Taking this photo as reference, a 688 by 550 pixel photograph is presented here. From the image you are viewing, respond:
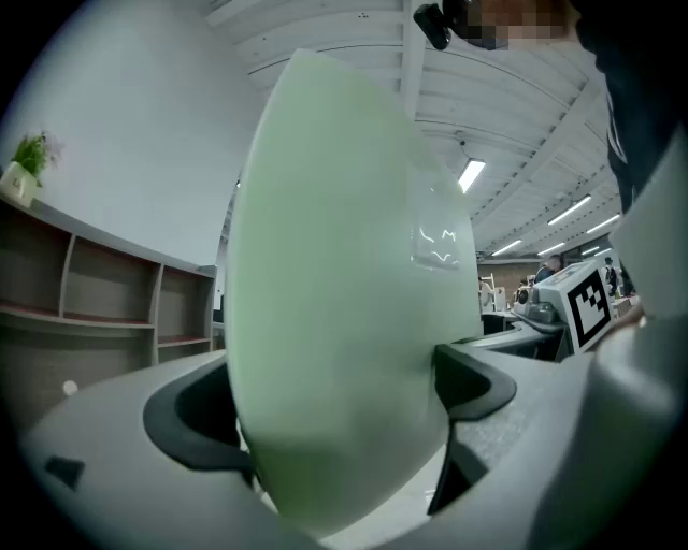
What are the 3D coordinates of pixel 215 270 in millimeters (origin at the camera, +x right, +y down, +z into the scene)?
(-594, -12, 632)

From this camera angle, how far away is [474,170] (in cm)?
132.3

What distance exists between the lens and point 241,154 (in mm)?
903

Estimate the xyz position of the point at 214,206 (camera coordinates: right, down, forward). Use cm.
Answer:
(-73.3, -37.3, 73.2)

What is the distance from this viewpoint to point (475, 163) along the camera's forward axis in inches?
49.17

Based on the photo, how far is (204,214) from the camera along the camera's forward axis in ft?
2.204

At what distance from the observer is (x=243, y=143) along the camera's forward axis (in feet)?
2.977

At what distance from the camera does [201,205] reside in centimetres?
64.5

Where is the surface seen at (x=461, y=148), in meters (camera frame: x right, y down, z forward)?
(1.498, -1.594, 1.502)

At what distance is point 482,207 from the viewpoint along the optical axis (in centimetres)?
267.1

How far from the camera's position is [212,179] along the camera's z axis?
693 millimetres

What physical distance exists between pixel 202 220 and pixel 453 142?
2614 mm

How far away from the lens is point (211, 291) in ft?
2.066
